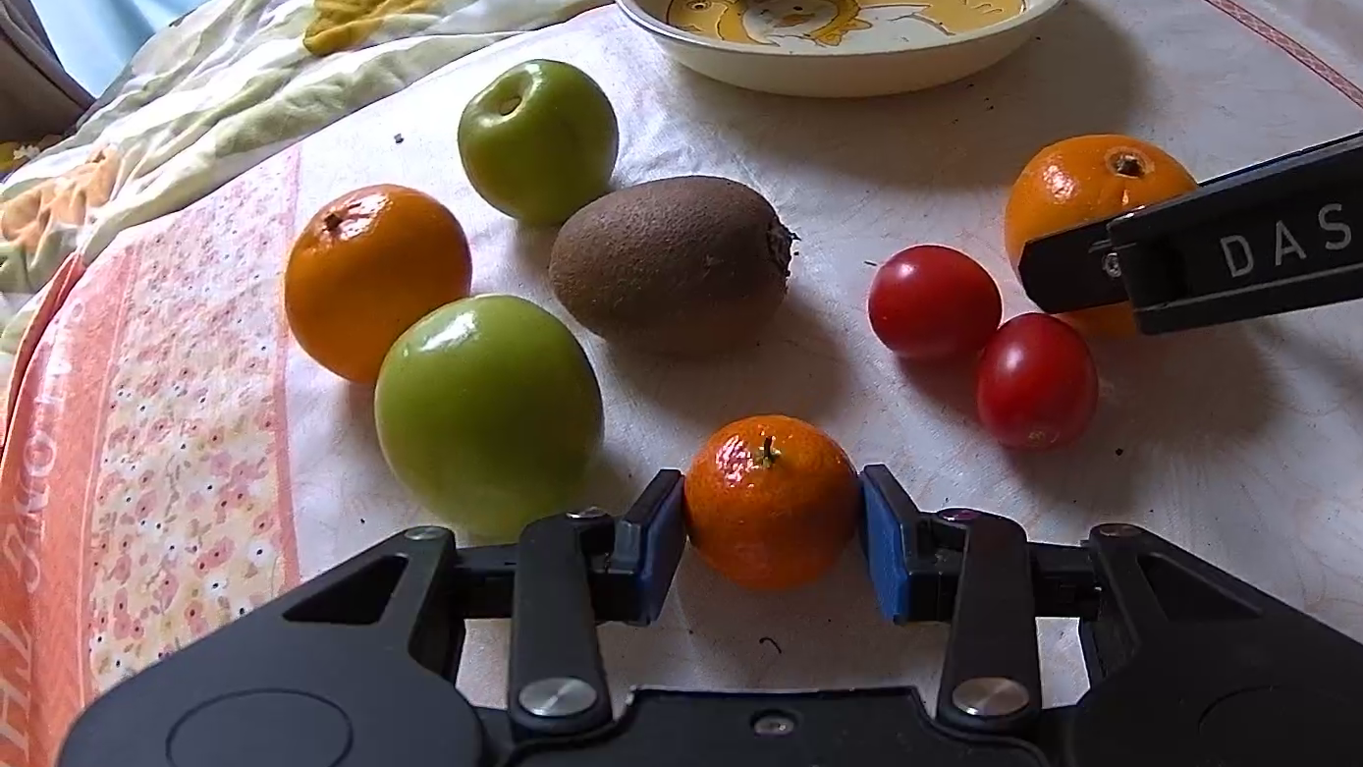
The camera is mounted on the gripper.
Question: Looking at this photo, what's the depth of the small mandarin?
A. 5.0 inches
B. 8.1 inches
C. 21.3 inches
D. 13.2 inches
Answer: A

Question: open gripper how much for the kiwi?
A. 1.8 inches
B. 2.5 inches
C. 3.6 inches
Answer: B

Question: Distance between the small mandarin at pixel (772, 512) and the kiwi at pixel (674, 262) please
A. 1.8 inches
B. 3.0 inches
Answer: B

